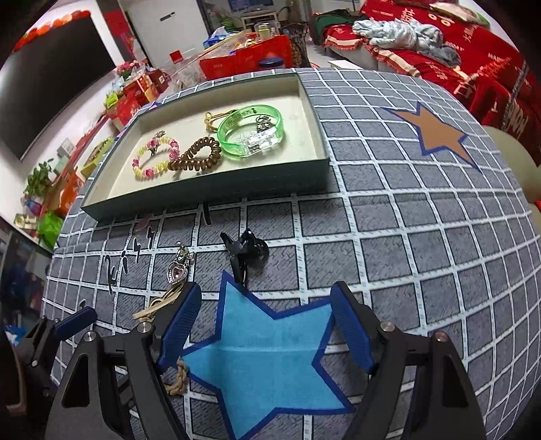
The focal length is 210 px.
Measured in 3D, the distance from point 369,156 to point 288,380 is 0.208 m.
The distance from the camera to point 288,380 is 0.108 m.
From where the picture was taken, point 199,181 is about 0.161 m away.
